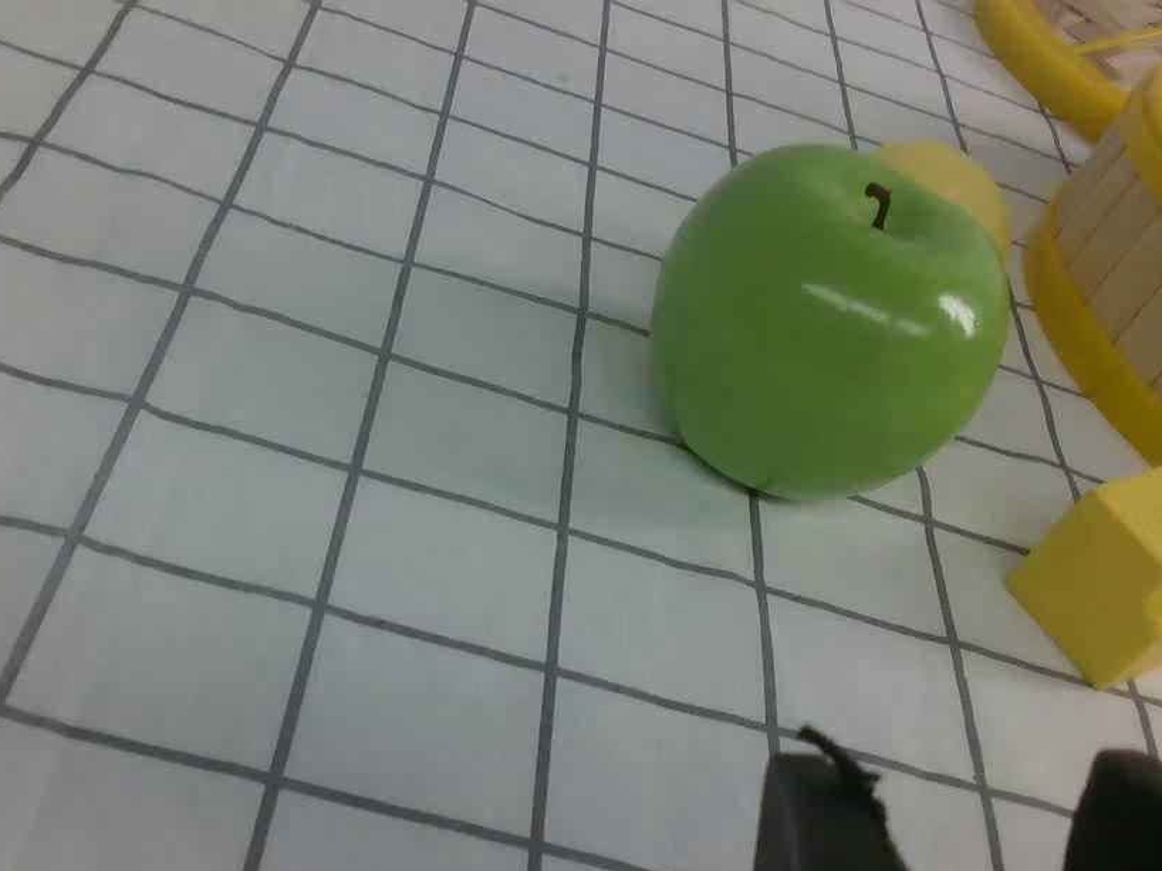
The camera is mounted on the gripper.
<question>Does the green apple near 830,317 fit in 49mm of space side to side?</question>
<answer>no</answer>
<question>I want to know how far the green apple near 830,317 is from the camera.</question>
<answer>26.6cm</answer>
